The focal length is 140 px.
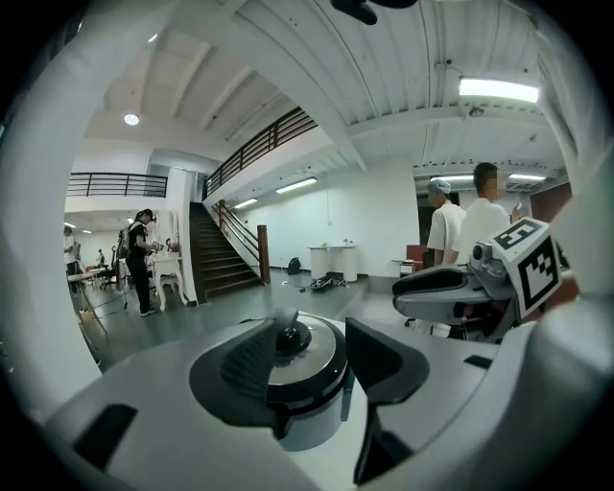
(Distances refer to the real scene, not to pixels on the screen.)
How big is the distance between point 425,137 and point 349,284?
306.0 centimetres

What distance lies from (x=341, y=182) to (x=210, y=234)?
12.360ft

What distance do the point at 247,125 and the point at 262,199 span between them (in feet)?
12.414

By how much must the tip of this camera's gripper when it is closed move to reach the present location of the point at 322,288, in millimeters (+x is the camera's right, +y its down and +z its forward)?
(246, 699, 2531)

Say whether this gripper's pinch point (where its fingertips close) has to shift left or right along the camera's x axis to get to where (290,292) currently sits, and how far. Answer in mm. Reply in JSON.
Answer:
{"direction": "left", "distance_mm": 343}

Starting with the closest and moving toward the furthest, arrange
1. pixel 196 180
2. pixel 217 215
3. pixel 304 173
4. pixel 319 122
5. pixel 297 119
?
pixel 319 122 → pixel 297 119 → pixel 304 173 → pixel 217 215 → pixel 196 180

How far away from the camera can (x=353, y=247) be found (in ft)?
9.185

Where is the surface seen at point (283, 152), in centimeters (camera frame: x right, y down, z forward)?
(-49.2, -182.4, 246.2)

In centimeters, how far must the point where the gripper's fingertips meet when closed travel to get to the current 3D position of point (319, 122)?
206.4

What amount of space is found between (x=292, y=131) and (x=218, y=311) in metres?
3.440

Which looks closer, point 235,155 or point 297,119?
point 297,119

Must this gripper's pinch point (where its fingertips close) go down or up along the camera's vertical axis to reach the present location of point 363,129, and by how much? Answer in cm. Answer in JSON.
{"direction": "up", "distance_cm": 172.3}

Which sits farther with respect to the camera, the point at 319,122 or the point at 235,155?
the point at 235,155

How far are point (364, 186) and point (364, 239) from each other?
117.2 centimetres

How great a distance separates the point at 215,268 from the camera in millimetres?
2663

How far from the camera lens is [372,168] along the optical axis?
2797 millimetres

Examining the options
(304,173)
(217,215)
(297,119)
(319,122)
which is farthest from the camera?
(217,215)

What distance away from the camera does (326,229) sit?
11.545ft

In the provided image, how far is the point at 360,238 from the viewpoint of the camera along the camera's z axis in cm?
308.4

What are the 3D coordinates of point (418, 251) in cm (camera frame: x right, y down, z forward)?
(204.4, 7.0, 233.3)

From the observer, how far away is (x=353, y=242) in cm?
317.8

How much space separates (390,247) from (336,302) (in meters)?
1.677

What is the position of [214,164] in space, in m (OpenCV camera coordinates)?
(-4.443, -3.930, 5.534)

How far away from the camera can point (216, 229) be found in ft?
13.068

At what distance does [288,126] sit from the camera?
98.15 inches

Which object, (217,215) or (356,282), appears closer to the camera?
(356,282)

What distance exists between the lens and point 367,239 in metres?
2.992
